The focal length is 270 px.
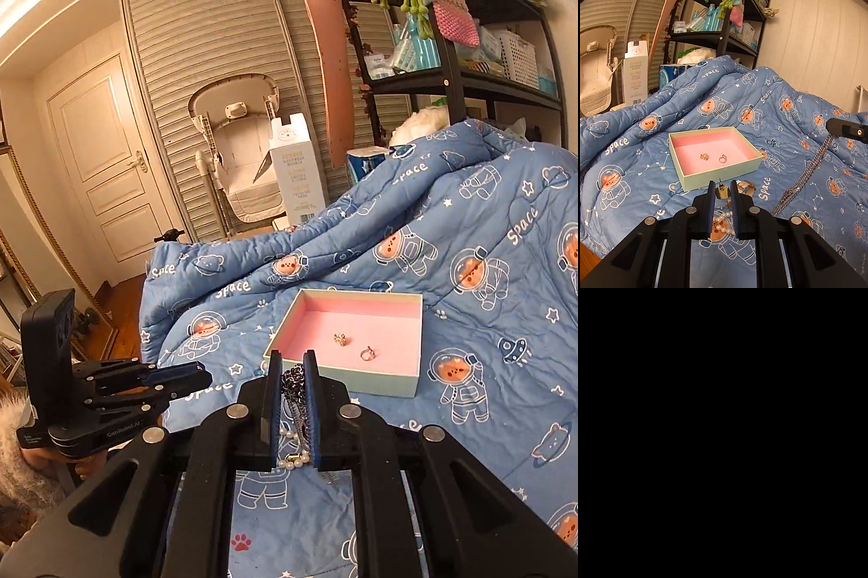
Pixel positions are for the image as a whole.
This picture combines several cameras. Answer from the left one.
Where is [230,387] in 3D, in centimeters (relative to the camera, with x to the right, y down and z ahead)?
(-8.4, 14.2, 37.5)

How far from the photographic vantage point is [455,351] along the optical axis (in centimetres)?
33.2

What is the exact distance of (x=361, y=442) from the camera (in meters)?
0.062

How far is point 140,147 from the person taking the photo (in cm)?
174.3

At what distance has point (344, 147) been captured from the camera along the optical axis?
0.880m

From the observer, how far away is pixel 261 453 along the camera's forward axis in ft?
0.206

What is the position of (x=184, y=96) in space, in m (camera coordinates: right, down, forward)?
(-0.595, -1.089, 1.183)

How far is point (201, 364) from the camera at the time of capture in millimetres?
237

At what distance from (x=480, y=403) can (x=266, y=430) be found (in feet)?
1.055

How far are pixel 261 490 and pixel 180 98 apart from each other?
1.709 meters

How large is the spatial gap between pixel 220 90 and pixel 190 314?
1276 millimetres

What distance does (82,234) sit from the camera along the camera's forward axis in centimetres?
196.8

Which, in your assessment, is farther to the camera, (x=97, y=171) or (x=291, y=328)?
(x=97, y=171)

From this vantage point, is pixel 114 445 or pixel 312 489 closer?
pixel 114 445

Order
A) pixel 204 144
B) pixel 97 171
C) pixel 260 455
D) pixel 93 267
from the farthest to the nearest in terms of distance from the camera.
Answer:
pixel 93 267, pixel 97 171, pixel 204 144, pixel 260 455

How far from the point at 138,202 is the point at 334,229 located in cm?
209.2

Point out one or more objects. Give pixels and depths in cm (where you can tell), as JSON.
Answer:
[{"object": "chain", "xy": [294, 383]}, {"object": "box", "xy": [372, 378], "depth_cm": 30.0}]

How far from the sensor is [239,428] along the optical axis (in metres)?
0.071
